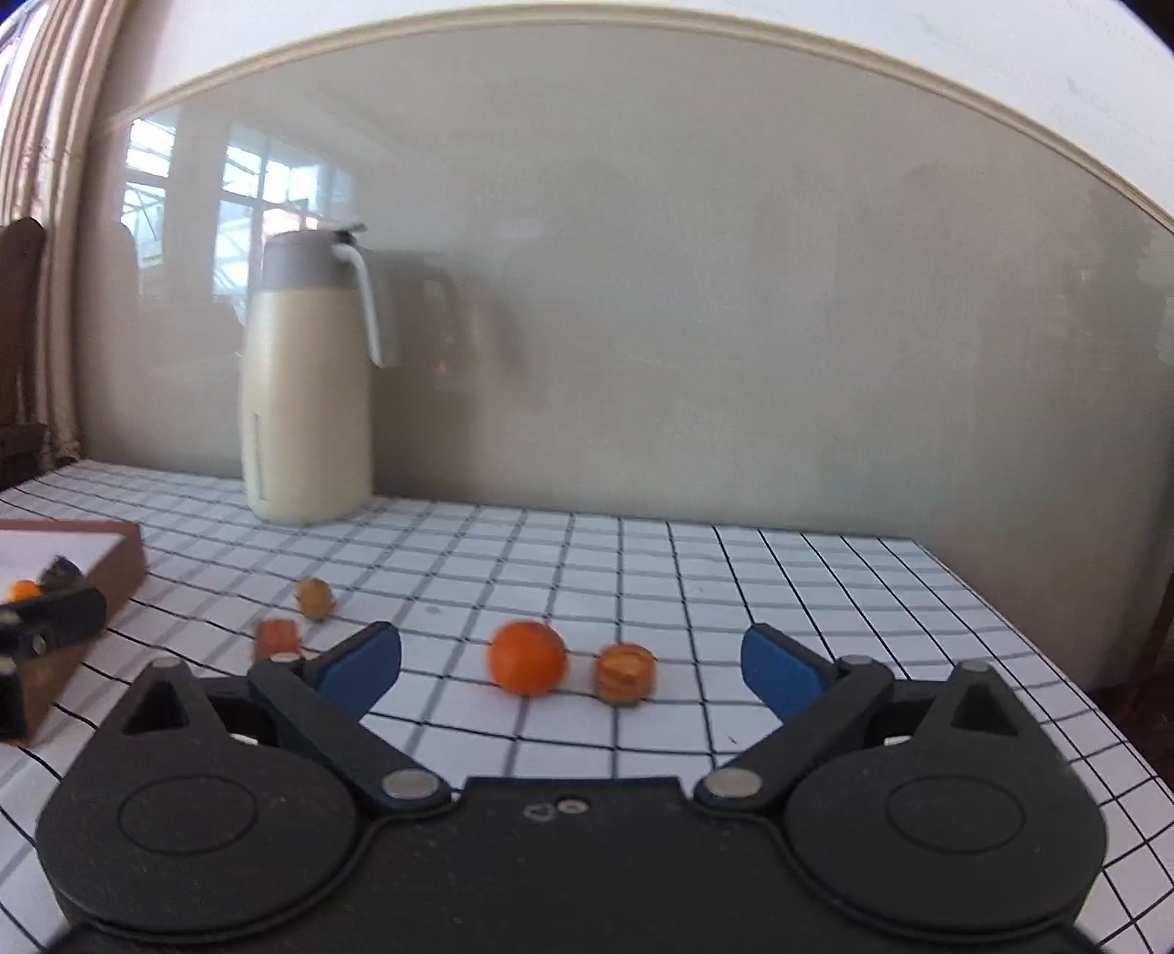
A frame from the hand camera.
### how wide the small brown-orange fruit near (624,674) is?
[A] 2.6 inches
[B] 0.7 inches
[C] 0.4 inches
[D] 1.4 inches
[D]

### Can you estimate how far the reddish fruit near (279,637) is from the orange near (527,655)?
[A] 1.5 inches
[B] 0.8 inches
[C] 5.5 inches
[D] 2.8 inches
[C]

### What's the depth of the small brown-orange fruit near (624,674) in this frame?
[A] 6.7 inches
[B] 10.8 inches
[B]

